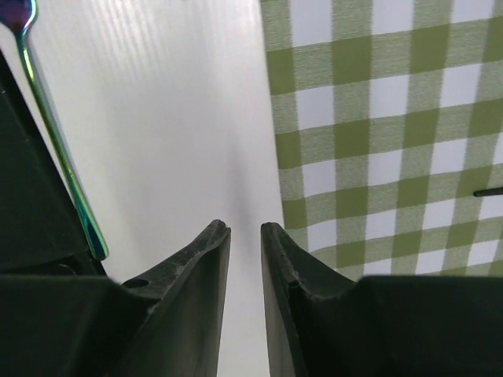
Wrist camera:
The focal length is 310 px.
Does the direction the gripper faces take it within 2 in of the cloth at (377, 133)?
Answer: no
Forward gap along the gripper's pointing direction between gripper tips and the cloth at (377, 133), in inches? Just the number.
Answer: 3
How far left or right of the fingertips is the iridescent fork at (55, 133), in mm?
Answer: 114 to the left
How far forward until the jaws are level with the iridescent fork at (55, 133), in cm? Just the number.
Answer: 6
